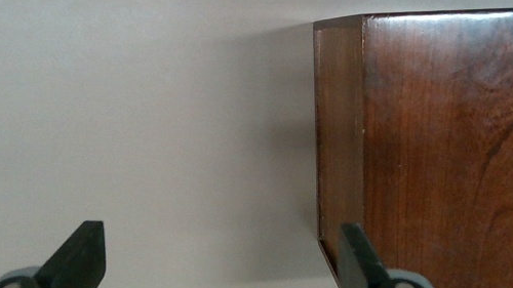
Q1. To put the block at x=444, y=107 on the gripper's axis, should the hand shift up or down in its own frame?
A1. up

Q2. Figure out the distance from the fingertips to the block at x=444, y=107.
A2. around 0.312 meters

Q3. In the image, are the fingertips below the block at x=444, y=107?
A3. yes

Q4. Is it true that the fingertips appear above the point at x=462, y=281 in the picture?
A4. yes

